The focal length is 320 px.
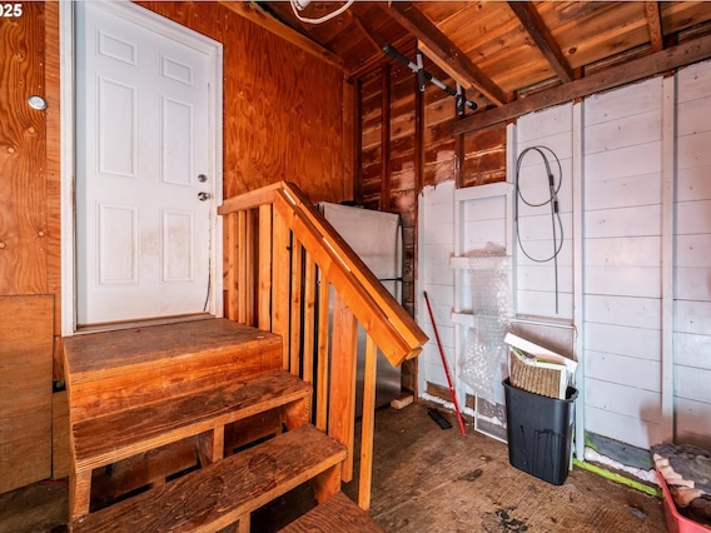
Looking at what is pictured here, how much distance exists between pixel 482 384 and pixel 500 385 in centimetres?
13

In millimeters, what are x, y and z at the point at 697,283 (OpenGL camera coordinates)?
(1772, -88, -1589)

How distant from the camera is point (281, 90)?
2.80 meters

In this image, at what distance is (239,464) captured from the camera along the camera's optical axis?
123 centimetres

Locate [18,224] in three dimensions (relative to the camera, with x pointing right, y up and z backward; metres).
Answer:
(-1.81, 0.22, -1.78)

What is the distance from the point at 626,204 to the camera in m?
1.80

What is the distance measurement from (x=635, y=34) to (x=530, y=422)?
87.5 inches

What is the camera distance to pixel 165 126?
2.27 meters

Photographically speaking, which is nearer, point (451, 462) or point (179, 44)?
point (451, 462)

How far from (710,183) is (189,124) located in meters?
3.17

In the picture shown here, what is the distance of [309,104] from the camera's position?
3.01 meters

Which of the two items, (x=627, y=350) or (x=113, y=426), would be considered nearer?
(x=113, y=426)

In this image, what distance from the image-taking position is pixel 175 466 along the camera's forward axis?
59.7 inches

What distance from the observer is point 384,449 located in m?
2.10

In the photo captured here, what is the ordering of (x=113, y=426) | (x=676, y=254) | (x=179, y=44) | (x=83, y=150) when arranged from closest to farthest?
(x=113, y=426) → (x=676, y=254) → (x=83, y=150) → (x=179, y=44)

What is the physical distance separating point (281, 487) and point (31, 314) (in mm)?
1718

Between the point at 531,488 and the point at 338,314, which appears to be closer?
the point at 338,314

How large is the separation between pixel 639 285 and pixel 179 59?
10.9 feet

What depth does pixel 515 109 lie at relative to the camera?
86.9 inches

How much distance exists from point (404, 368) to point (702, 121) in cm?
255

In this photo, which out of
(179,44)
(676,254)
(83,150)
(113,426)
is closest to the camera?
(113,426)

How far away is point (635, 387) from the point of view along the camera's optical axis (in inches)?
69.9

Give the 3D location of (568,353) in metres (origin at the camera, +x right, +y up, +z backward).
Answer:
(1.34, -0.55, -1.96)
